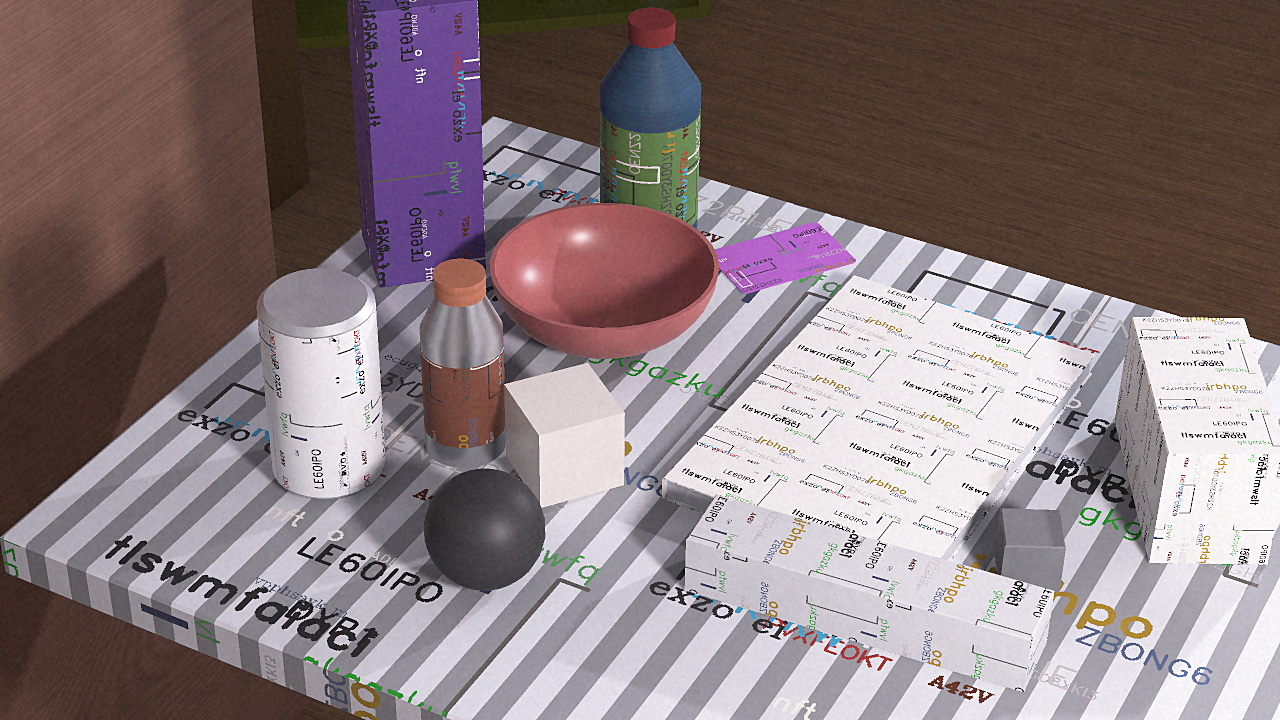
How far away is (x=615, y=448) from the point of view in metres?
1.420

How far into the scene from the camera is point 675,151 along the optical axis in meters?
1.589

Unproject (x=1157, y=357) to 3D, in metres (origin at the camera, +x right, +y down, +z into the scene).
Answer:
(0.296, -0.001, 1.414)

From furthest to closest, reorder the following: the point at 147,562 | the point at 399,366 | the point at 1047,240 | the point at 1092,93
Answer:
the point at 1092,93 > the point at 1047,240 > the point at 399,366 > the point at 147,562

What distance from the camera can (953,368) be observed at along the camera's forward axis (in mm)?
1510

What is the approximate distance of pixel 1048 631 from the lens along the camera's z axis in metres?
1.328

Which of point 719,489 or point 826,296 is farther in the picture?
point 826,296

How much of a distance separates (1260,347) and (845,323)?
0.263m

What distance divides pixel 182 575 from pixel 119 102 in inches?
19.37

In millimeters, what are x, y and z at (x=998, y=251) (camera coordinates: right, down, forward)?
(419, -127, 2886)

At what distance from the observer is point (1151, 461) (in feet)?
4.541

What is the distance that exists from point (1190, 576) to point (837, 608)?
209 millimetres

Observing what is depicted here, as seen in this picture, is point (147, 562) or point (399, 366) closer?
point (147, 562)

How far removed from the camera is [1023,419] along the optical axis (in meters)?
1.469

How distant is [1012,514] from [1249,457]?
0.132 meters

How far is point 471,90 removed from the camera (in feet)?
5.031

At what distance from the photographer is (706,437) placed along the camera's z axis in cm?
145.1
